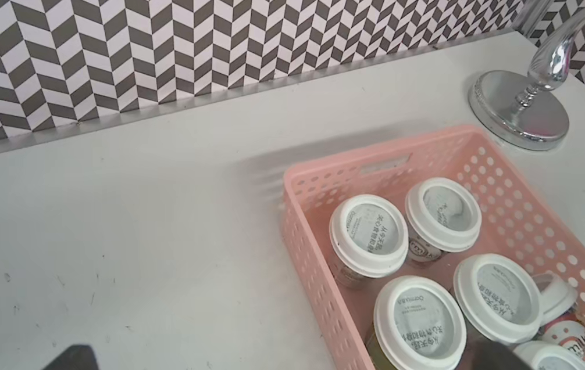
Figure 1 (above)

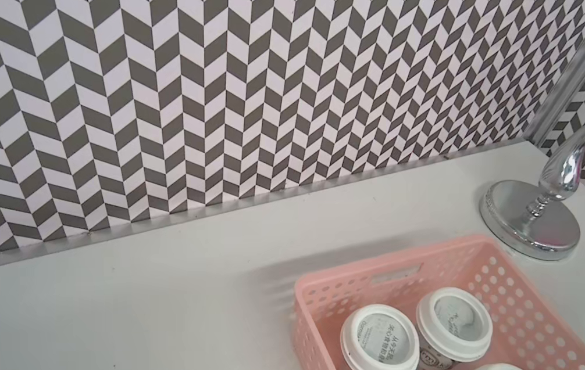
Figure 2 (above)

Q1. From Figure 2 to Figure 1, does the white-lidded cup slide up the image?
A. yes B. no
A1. A

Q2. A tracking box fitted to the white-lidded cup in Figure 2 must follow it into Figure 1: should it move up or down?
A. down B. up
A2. B

